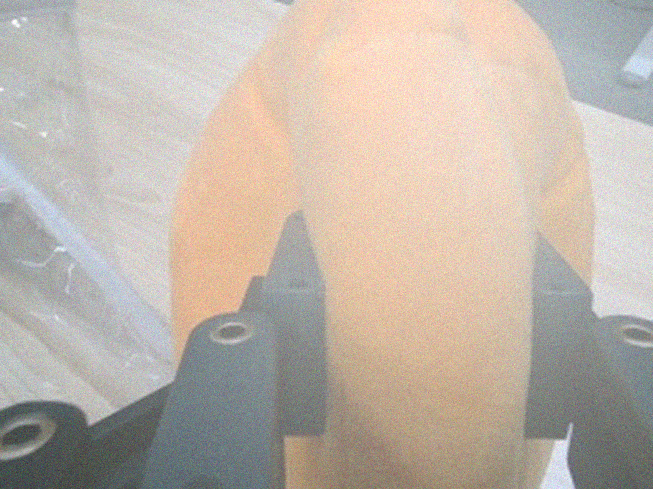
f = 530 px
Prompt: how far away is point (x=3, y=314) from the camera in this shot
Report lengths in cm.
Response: Approx. 32.2 centimeters

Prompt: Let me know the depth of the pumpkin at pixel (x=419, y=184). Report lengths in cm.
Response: Approx. 6.8 centimeters

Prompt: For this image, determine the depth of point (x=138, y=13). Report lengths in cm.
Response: Approx. 51.1 centimeters

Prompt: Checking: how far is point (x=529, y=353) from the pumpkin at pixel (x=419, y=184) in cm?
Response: Approx. 2.9 centimeters

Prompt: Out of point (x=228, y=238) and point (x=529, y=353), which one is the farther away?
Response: Point (x=228, y=238)

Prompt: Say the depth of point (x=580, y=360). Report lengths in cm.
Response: Approx. 7.3 centimeters

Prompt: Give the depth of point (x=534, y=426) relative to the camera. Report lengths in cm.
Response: Approx. 8.0 centimeters

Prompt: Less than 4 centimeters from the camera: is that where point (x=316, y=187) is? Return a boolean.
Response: False

